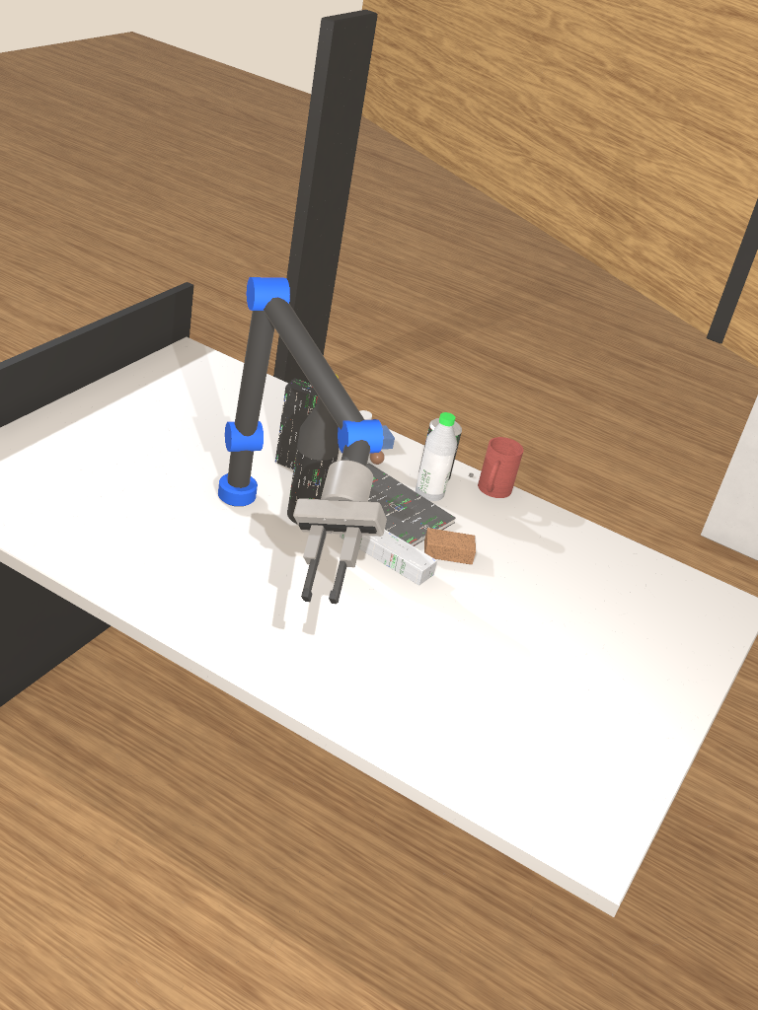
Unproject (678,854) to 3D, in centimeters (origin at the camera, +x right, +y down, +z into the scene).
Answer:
(68.6, 80.2, 263.3)

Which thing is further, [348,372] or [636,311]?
[636,311]

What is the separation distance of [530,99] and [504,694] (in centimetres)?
455.5

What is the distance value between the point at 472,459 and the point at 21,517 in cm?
211.3

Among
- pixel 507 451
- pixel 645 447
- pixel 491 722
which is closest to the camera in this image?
pixel 491 722

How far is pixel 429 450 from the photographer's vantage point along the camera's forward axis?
223.1 centimetres

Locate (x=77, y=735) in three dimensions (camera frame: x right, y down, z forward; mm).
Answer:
(-688, 526, 2621)

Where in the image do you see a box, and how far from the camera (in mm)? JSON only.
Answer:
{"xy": [399, 556], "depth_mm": 2059}

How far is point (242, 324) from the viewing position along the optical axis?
4.43 metres

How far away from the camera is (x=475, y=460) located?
12.801 ft

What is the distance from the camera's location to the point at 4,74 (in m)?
6.43

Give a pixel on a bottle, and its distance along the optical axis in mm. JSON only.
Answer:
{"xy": [437, 460], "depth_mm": 2232}

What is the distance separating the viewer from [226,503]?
2156mm

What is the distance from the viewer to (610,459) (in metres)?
4.06

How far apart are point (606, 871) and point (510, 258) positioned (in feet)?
13.84

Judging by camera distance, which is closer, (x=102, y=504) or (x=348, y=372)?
(x=102, y=504)

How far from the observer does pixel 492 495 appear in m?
2.33

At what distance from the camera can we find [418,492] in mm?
2290

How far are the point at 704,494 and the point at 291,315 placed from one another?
2456mm
